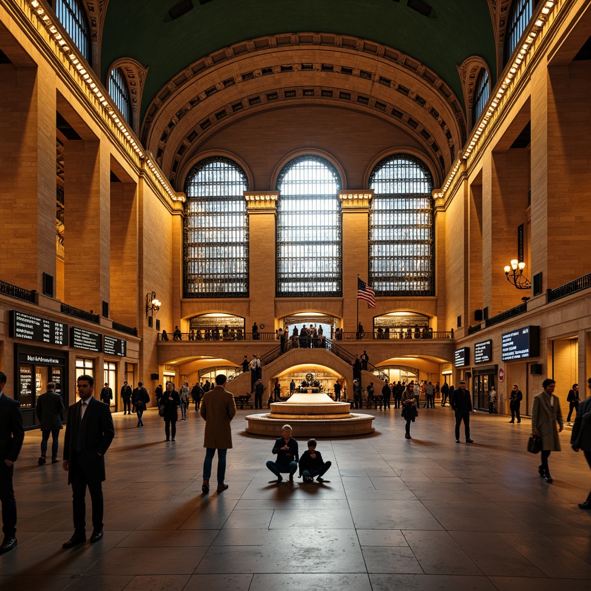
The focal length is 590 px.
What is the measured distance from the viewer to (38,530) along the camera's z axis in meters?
5.93

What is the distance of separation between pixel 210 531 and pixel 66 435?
5.53ft

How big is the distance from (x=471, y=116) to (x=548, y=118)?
505 inches

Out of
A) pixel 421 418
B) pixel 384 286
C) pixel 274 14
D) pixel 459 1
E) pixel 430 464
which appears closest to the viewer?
pixel 430 464

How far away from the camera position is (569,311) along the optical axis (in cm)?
1745

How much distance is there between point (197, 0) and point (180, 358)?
2012cm

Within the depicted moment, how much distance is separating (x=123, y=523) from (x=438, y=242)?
120 feet

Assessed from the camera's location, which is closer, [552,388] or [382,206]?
[552,388]

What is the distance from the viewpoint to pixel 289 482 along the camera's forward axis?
850 cm

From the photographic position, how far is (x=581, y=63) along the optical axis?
1966 cm

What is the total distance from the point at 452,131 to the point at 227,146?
15.4 m

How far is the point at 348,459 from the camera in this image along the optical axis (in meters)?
10.9

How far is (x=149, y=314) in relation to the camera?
3462 cm

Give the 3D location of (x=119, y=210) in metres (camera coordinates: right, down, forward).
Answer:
(-9.68, -4.66, 32.75)

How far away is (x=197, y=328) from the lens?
139ft

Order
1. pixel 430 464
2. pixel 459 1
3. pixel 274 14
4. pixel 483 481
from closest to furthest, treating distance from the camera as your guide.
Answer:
pixel 483 481 < pixel 430 464 < pixel 459 1 < pixel 274 14

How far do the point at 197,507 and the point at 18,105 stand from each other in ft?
57.4

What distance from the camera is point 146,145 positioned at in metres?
33.8

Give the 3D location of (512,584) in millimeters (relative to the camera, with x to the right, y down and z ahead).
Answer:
(1596, 2127, 4379)

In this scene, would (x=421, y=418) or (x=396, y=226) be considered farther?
(x=396, y=226)

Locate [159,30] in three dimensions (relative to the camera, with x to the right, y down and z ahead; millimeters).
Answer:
(-6862, -13303, 29891)

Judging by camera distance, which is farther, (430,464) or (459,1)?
(459,1)

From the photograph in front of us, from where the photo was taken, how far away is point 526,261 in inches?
1081
